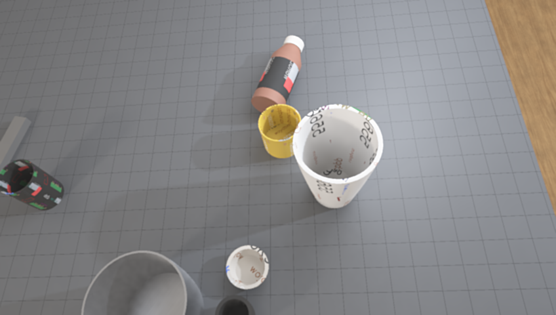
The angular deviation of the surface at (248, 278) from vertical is 90 deg.
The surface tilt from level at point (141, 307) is 0 deg.
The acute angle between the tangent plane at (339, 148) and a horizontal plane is 81 deg.
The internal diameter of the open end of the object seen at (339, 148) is 8.3 cm.
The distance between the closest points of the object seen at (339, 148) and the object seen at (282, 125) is 3.5 cm.
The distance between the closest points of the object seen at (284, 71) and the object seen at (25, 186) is 29.1 cm.
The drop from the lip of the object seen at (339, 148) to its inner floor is 12.3 cm.
